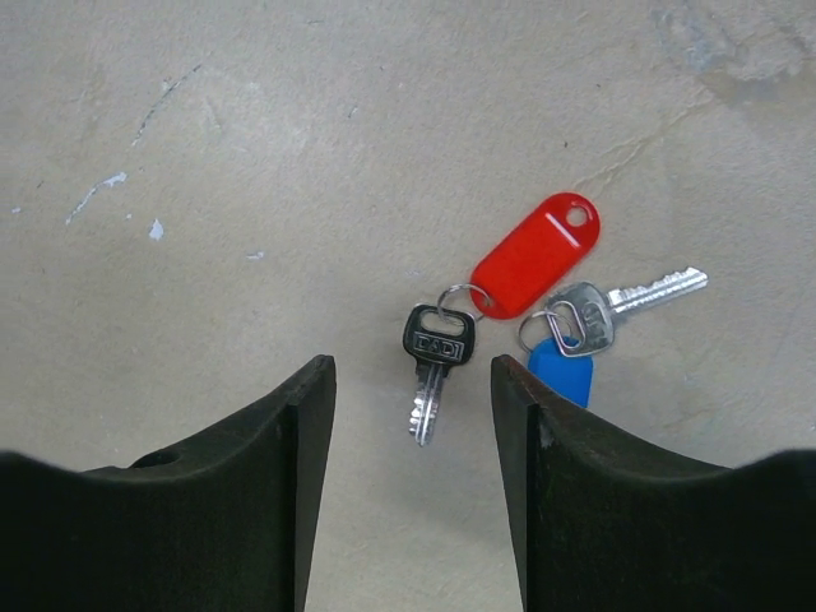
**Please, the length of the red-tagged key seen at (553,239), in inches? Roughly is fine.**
2 in

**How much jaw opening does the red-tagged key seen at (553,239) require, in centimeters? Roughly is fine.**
2 cm

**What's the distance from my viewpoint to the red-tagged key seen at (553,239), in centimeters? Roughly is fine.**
16 cm

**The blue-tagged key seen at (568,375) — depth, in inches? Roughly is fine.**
7 in

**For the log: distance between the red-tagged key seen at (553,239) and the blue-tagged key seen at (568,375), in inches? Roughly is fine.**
2 in

